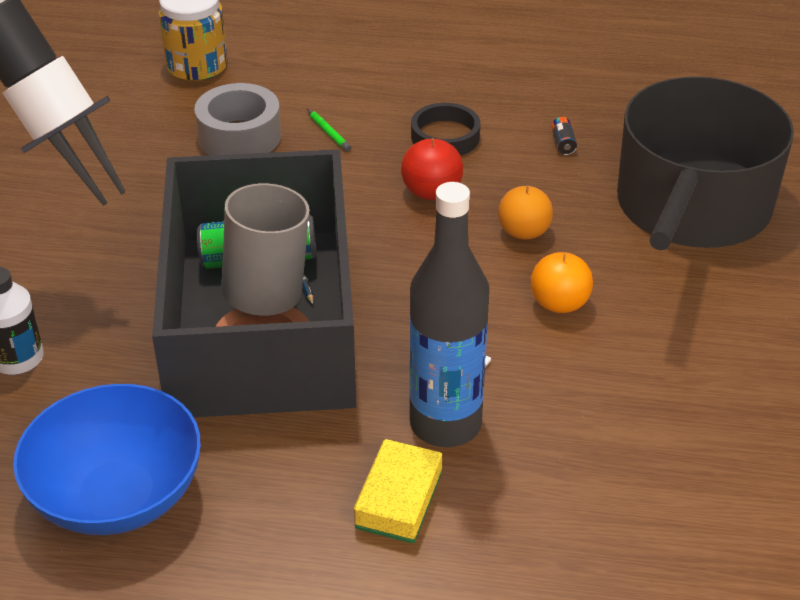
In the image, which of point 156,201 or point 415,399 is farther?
point 156,201

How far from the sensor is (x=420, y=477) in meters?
1.32

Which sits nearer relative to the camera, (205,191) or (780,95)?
(205,191)

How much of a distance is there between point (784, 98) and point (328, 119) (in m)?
0.63

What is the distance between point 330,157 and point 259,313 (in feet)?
0.71

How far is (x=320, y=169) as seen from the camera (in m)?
1.58

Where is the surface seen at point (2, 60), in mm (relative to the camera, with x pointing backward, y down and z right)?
(-1391, -247, -409)

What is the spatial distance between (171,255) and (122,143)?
1.230 ft

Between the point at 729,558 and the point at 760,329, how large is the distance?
330 millimetres

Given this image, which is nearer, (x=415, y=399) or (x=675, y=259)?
(x=415, y=399)

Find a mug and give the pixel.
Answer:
(264, 256)

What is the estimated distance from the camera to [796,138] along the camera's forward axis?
1.79 m

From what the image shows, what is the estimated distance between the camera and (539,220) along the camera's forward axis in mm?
1599

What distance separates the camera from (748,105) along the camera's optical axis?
1.69 meters

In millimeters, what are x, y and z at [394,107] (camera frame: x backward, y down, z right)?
(-1847, -263, -8)

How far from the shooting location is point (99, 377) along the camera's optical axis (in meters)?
1.46

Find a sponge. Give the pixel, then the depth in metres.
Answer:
(398, 491), 1.304 metres

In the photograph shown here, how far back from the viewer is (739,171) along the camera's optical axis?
1547 mm

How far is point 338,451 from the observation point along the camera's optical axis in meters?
1.39
